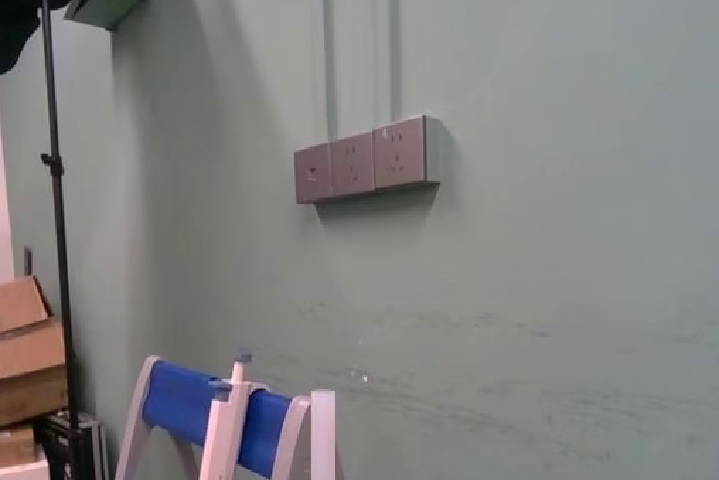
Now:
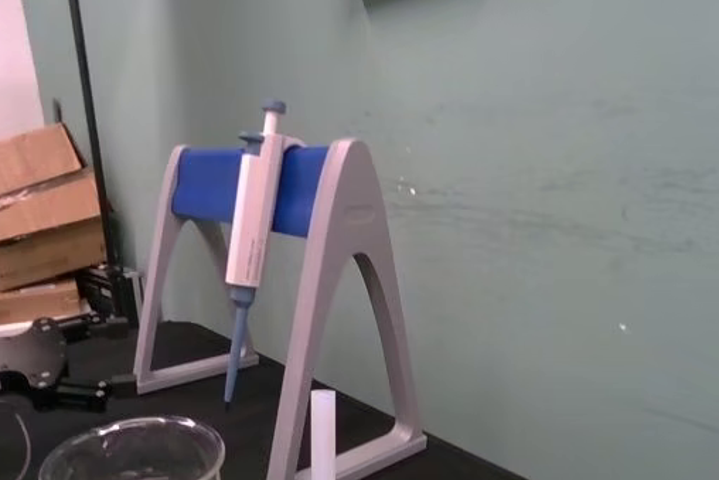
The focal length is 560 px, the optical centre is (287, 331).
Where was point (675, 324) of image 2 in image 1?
out of view
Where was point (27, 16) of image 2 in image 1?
[7, 172]
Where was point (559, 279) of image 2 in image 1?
[499, 473]
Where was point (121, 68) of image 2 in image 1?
[94, 231]
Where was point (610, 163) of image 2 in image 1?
[534, 376]
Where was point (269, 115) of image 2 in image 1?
[237, 365]
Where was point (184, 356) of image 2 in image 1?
out of view
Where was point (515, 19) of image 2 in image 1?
[446, 248]
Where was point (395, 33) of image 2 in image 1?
[345, 243]
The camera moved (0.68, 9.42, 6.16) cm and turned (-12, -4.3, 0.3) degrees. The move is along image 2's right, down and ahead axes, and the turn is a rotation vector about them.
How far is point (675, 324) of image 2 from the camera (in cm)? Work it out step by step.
Match in image 1: out of view, so can't triangulate
Estimated depth ≈ 58.0 cm
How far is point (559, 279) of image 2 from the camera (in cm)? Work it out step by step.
Match in image 1: (499, 473)
Lens distortion: small
With the camera's turn undone = (499, 473) rotated by (12, 4.3, -0.3) degrees = (542, 354)
Disparity in y = 354 - 279 = 75 px
Pixels from centre = 354 - 331 = 23 px
Depth = (focal length · move down - pixels from centre · move ahead) / disparity = (560 · 9.42 - 23 · 6.16) / 75 = (5275.2 - 141.68) / 75 = 5133.52 / 75 = 68.4 cm
